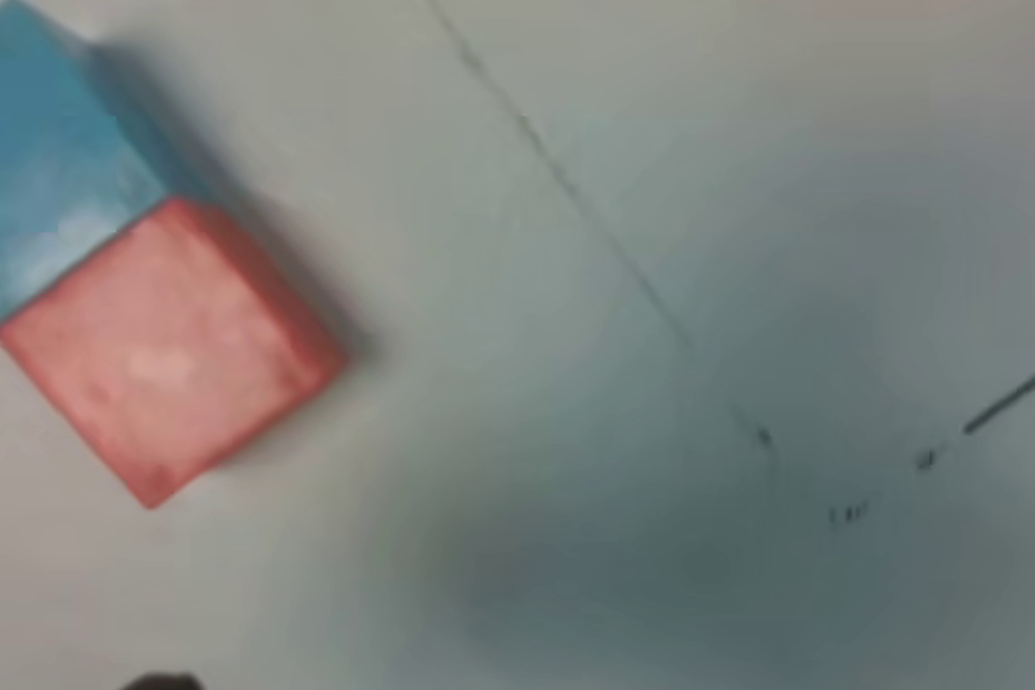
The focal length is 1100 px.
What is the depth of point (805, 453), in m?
0.255
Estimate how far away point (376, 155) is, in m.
0.234
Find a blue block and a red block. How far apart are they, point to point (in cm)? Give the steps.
Blue block: at (86, 164), depth ≈ 19.0 cm
Red block: at (175, 345), depth ≈ 19.6 cm
Difference across the image ≈ 3.3 cm
Depth difference = 19.6 - 19.0 = 0.6 cm
Total distance = sqrt(difference across the image^2 + depth difference^2) = sqrt(3.3^2 + 0.6^2) = 3.4 cm
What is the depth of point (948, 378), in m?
0.259
